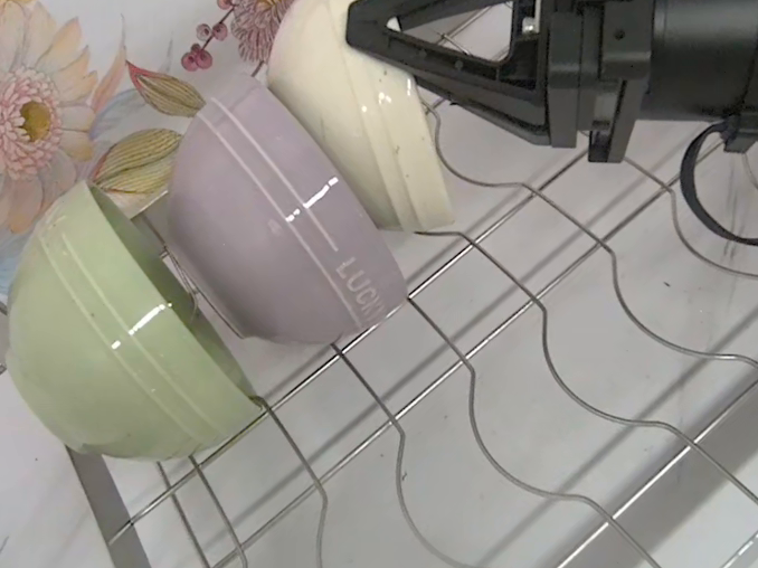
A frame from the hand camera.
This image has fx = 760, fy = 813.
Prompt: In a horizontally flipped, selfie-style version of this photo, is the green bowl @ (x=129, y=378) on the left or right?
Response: right

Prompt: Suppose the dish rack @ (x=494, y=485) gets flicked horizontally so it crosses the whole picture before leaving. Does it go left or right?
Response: left

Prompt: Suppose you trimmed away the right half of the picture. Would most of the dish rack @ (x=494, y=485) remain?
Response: no

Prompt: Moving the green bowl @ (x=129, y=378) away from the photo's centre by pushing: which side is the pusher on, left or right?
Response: right

